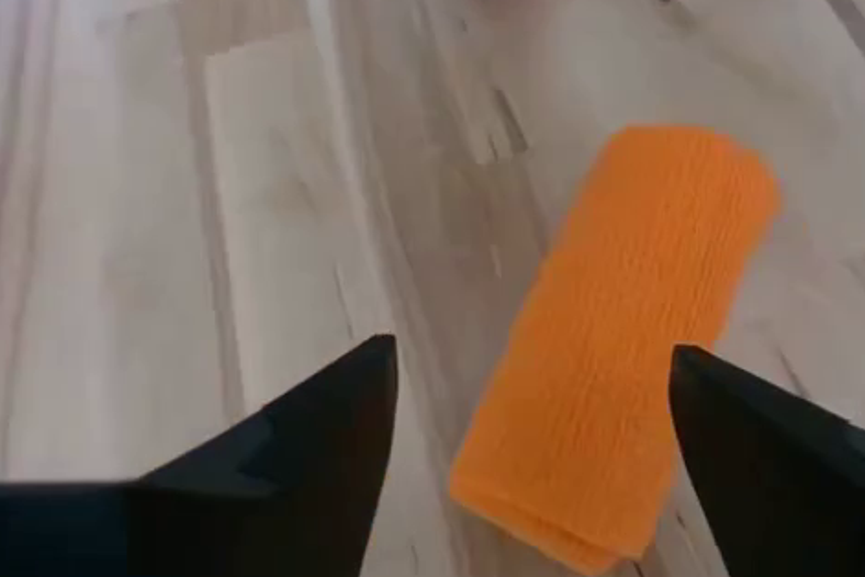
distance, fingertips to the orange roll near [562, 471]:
1.1 inches
